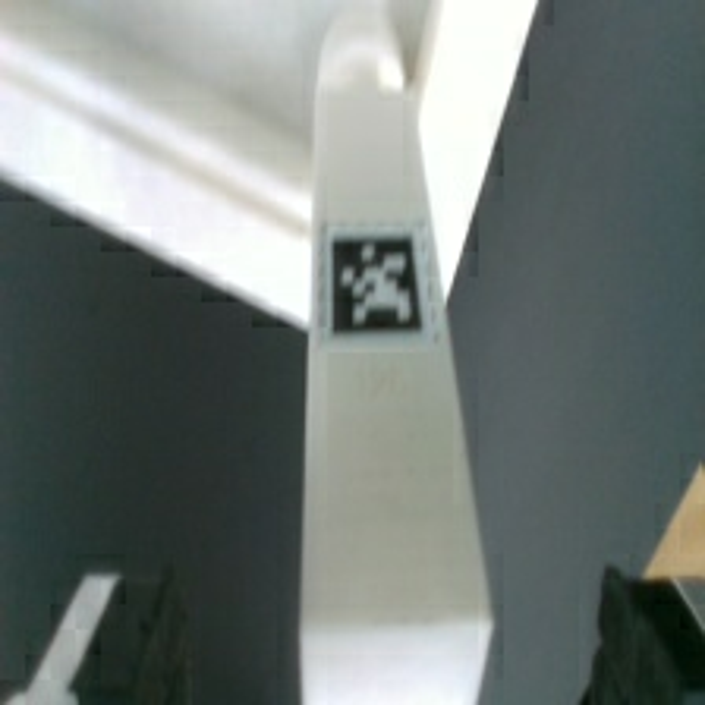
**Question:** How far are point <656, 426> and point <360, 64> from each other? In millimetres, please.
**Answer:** 195 mm.

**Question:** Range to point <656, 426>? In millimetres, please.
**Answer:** 260 mm.

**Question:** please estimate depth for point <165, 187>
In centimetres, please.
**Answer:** 18.3 cm.

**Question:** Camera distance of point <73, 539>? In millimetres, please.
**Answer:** 275 mm.

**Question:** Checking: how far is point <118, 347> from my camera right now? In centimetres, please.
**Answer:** 23.7 cm.

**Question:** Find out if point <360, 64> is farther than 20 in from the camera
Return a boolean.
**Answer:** False

